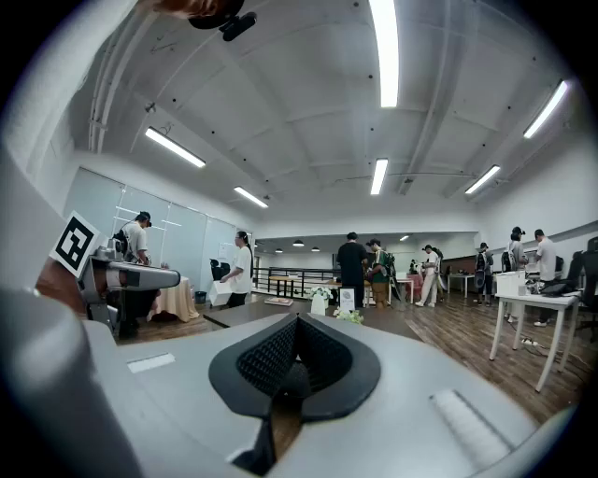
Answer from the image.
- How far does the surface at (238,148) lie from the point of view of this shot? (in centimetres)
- Looks like 283.6 cm.
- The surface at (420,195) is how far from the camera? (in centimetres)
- Roughly 344.7 cm from the viewpoint.
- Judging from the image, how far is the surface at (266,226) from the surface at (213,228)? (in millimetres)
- Around 2042 mm.
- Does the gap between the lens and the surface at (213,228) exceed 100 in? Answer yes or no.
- yes
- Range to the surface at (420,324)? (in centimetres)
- Looks like 190.1 cm.
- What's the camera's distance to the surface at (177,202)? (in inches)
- Somewhere near 105.8 in.
